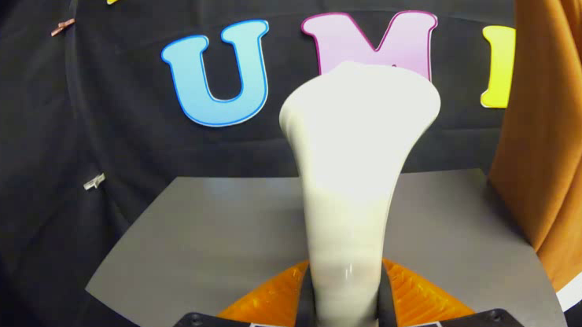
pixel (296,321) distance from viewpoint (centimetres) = 8
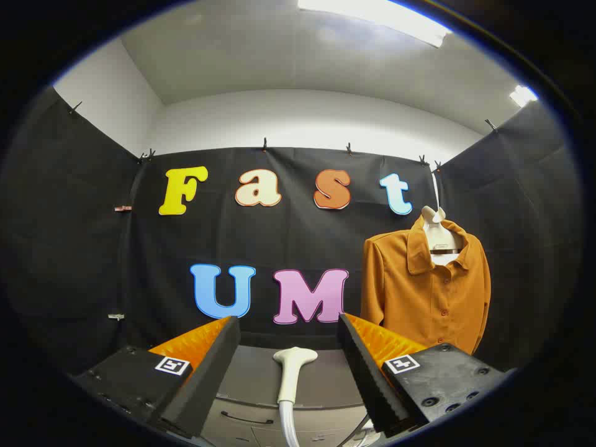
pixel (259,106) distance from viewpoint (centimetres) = 141
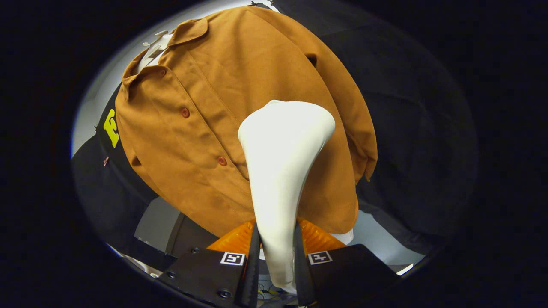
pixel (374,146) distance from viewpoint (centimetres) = 23
